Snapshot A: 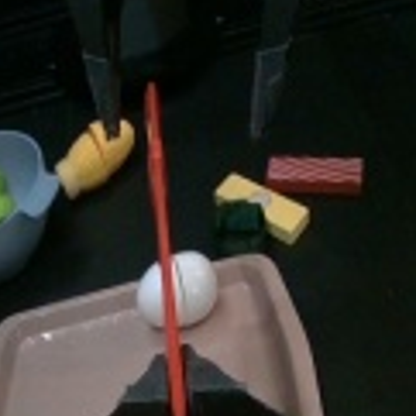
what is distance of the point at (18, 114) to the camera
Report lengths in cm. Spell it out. Sixty-seven centimetres
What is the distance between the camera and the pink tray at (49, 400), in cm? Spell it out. Thirty-seven centimetres
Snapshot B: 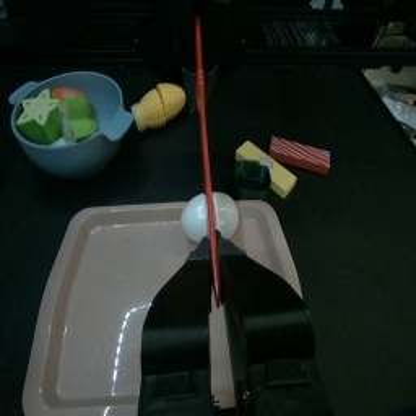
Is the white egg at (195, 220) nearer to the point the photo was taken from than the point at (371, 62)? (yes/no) Yes
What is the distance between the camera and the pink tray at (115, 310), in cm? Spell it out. Twenty-three centimetres
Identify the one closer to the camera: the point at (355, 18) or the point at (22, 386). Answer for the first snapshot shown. The point at (22, 386)
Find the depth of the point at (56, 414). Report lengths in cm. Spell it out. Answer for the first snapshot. Thirty-six centimetres
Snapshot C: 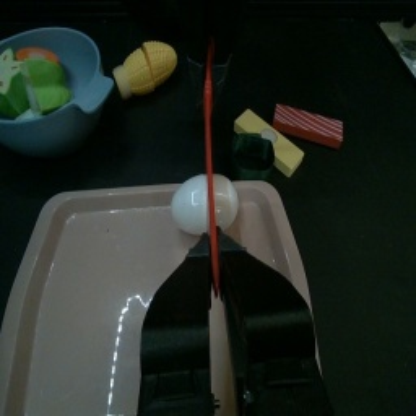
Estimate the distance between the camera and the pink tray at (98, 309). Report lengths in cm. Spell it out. Twenty centimetres
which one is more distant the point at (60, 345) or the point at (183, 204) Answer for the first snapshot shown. The point at (183, 204)
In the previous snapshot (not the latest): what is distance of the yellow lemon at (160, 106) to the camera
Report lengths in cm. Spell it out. Thirty-seven centimetres
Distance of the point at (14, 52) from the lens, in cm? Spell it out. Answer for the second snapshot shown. Forty-nine centimetres
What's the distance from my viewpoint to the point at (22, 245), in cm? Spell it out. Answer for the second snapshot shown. Twenty-eight centimetres
